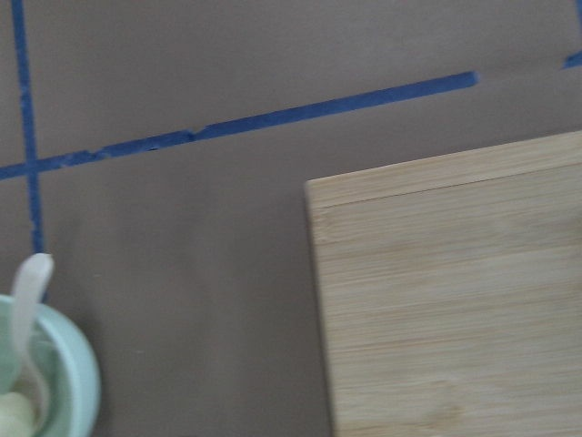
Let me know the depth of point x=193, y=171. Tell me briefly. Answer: The camera is 0.302 metres from point x=193, y=171.
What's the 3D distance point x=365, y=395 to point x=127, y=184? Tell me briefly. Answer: The distance is about 0.219 metres.
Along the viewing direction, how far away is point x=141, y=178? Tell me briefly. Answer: The camera is 0.308 metres from point x=141, y=178.
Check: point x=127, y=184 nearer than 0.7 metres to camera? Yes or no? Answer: Yes
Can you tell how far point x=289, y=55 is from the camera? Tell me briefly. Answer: Looks like 0.297 metres.
